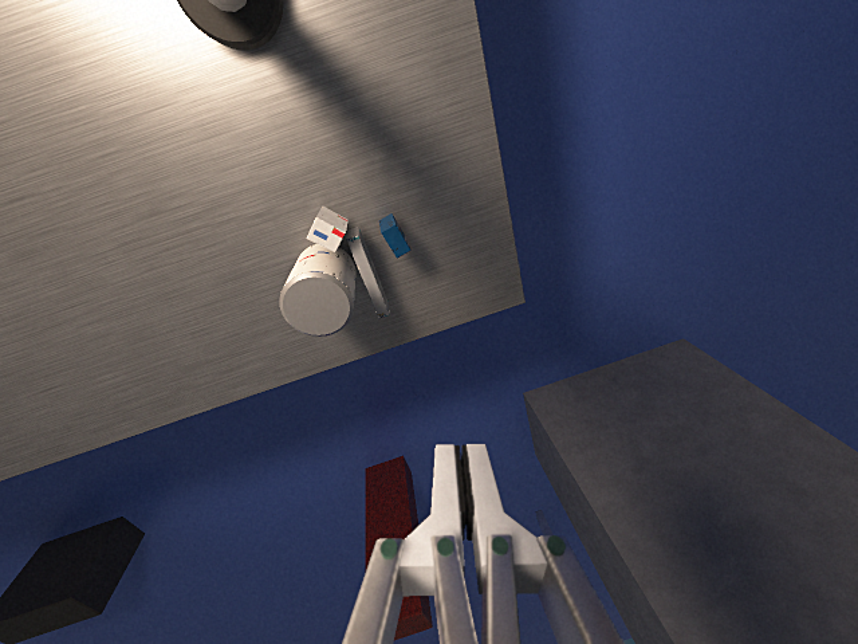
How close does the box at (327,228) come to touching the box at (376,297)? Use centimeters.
0.5 centimetres
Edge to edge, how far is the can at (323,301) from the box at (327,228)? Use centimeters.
1.0 centimetres
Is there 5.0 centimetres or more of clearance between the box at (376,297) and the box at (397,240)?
No
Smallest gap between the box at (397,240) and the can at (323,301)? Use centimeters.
5.5 centimetres
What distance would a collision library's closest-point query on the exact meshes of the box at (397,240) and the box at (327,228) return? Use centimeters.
3.7 centimetres
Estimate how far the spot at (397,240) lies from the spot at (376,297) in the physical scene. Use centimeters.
8.0 centimetres
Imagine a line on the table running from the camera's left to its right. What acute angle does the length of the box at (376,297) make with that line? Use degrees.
74 degrees
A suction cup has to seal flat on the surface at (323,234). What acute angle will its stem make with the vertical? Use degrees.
0 degrees
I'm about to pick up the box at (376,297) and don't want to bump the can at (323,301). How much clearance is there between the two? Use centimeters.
0.8 centimetres
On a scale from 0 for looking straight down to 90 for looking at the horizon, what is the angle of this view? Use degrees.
30 degrees
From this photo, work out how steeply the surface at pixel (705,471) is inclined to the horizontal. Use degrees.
90 degrees
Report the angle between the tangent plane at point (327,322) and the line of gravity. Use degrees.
90 degrees
